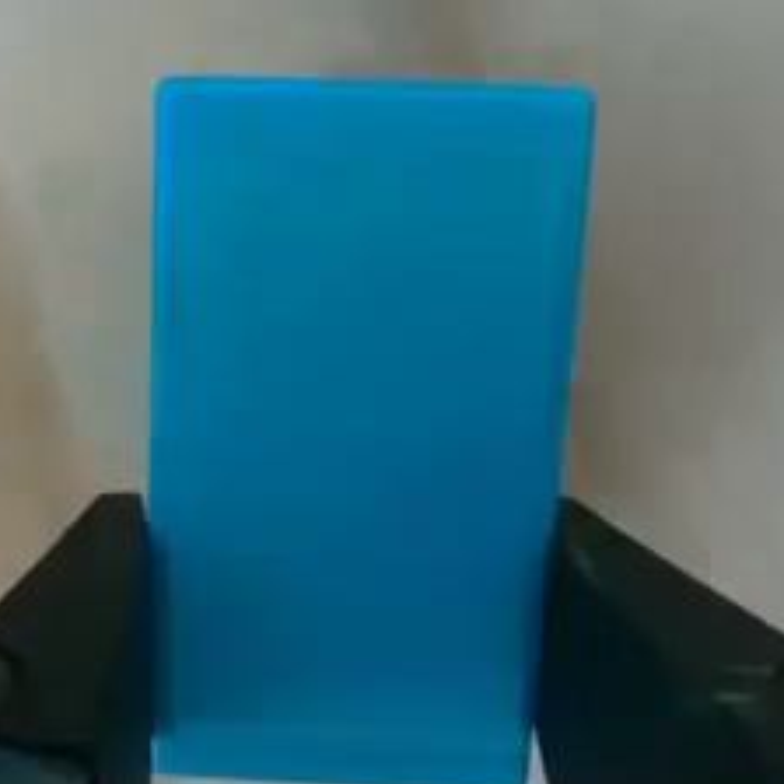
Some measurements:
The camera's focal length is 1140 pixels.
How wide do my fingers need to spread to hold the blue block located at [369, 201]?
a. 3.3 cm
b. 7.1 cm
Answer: a
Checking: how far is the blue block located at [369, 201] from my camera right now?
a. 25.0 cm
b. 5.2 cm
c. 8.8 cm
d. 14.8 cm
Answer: c
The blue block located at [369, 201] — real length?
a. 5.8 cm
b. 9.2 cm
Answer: a
